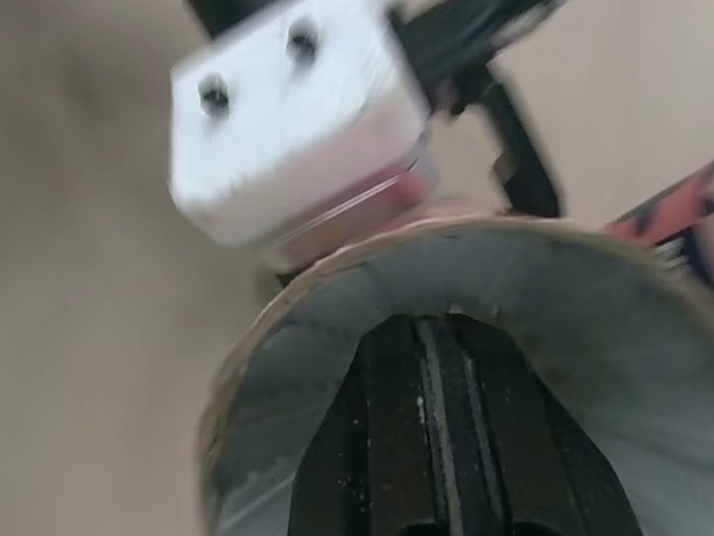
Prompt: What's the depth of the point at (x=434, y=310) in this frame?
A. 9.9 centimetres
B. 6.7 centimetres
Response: A

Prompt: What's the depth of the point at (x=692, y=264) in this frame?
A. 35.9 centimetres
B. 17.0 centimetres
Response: B

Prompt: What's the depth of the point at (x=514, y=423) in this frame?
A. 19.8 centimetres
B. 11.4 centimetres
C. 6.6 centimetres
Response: C

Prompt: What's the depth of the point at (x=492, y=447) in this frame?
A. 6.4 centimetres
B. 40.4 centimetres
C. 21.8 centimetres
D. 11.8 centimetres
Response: A

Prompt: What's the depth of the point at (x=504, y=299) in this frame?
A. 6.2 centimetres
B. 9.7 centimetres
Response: B

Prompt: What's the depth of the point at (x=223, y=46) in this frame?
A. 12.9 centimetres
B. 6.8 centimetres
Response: A

